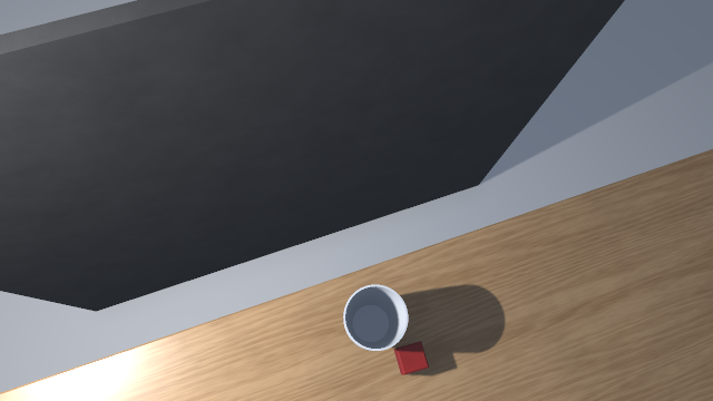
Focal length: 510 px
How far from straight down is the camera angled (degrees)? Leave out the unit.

18

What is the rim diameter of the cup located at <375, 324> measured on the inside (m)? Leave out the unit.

0.058

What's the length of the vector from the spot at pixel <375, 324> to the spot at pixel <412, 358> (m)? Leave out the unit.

0.056

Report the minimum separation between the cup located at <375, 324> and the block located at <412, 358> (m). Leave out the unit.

0.010

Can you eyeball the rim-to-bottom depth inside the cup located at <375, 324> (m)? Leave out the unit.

0.080

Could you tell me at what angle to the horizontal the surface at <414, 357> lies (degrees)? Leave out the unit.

0

